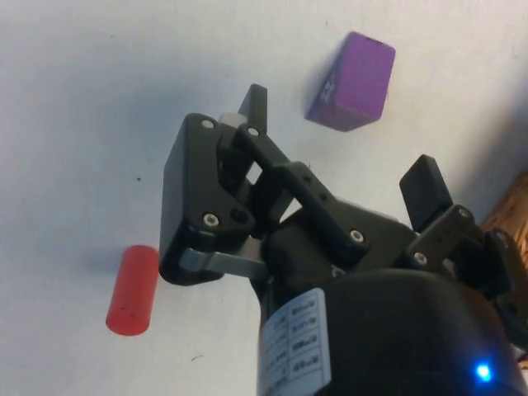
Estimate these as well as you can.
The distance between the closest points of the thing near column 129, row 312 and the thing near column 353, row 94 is 0.16 m.
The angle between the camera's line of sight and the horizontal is 49°.
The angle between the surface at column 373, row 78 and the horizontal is 44°.
